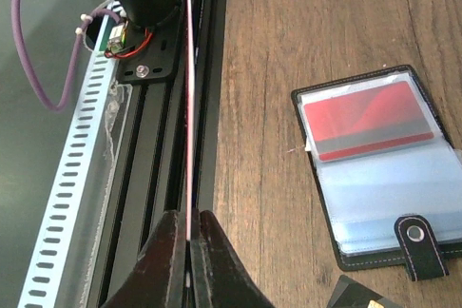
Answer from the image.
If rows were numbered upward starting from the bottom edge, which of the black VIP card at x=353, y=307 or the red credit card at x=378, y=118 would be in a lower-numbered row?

the black VIP card

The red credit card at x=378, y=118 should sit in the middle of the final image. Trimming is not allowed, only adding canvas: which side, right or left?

right

